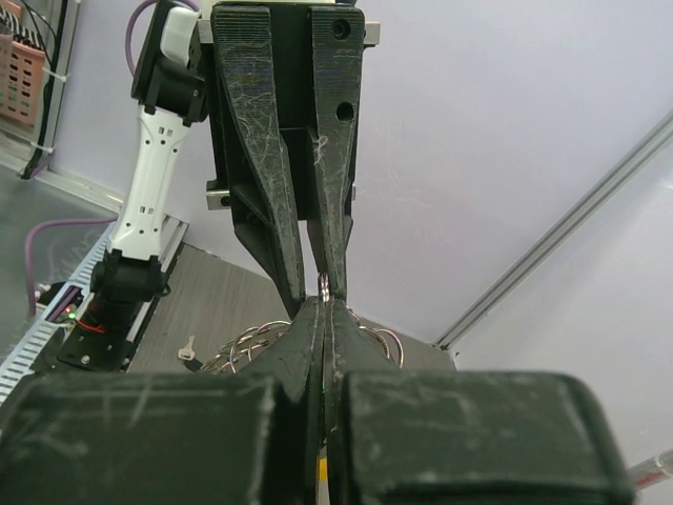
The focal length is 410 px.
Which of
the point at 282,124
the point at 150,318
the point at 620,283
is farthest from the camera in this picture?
the point at 620,283

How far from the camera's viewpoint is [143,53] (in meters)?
0.475

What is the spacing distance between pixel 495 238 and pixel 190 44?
73.9cm

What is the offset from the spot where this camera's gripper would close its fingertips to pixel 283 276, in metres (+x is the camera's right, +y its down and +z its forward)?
(-0.016, -0.011, 0.009)

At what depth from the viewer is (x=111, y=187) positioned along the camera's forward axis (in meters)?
0.831

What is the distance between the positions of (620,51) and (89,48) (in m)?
0.915

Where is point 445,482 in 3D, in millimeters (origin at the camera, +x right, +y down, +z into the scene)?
(8, 16, 30)

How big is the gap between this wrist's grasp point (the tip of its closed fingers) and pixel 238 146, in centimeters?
8.7

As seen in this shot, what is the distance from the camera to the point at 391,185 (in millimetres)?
856

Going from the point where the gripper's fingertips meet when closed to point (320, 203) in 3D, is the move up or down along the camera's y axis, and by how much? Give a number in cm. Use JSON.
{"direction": "up", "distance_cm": 3.9}

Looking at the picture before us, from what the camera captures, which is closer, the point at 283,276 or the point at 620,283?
the point at 283,276

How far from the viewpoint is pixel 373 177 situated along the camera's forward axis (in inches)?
33.22

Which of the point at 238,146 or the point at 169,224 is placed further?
the point at 169,224

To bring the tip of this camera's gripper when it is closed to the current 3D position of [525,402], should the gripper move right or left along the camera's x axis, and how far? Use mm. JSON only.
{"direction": "right", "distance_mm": 18}

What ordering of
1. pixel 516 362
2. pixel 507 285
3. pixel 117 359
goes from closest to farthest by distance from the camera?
pixel 117 359 < pixel 516 362 < pixel 507 285

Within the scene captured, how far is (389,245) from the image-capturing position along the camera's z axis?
3.078ft

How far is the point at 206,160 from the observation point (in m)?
0.814

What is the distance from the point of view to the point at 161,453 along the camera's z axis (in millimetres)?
31

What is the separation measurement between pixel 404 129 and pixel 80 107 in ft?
1.960

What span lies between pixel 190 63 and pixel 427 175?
20.21 inches

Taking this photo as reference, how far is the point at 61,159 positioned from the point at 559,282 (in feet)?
3.421

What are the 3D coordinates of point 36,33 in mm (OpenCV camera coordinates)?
(-492, -374, 683)

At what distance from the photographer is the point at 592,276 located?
810 millimetres

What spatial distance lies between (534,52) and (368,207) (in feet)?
1.349

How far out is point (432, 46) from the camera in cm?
70.9

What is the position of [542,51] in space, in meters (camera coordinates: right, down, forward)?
(0.370, -0.361, 0.715)

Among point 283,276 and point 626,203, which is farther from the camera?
point 626,203
